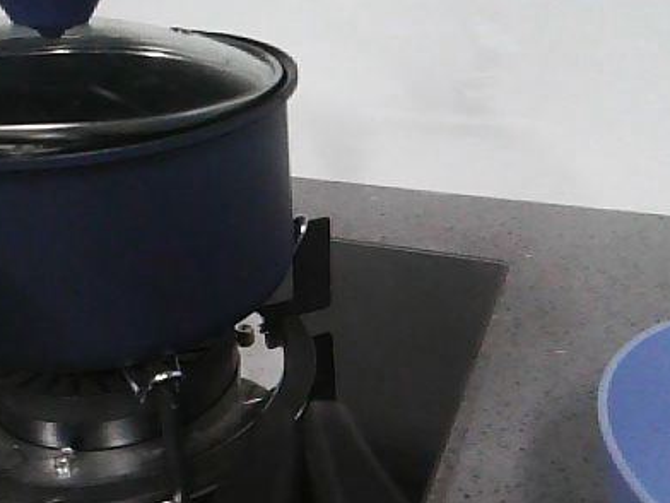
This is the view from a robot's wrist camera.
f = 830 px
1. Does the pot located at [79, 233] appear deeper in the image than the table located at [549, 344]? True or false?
False
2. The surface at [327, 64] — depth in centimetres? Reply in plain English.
The camera is 57.9 cm from the surface at [327, 64].
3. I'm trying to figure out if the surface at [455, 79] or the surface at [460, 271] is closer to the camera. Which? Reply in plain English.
the surface at [460, 271]
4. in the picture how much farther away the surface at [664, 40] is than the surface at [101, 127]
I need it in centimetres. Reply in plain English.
by 27.7 cm
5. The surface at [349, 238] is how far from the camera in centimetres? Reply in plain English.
Around 52.9 cm.
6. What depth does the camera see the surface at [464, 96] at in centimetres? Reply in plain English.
56.9 cm or so.
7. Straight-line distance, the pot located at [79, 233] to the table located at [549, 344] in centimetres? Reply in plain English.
I'd say 25.0 cm.
